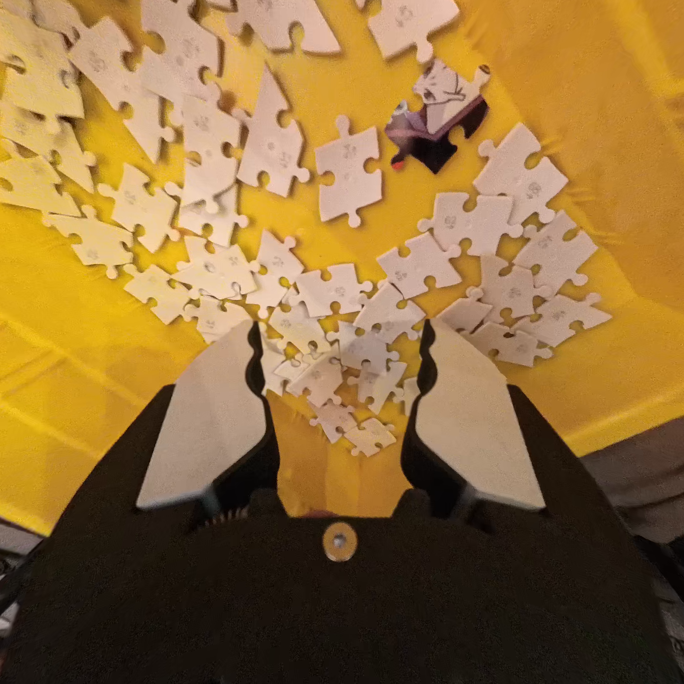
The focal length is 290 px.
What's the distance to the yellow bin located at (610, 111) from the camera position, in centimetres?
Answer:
7.9
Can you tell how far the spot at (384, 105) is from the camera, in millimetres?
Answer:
109
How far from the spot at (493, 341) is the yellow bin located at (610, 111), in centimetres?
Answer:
9.6
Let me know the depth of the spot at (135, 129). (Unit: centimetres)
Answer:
11.9
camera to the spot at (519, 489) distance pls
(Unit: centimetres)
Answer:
6.0
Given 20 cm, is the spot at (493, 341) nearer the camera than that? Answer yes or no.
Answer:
Yes
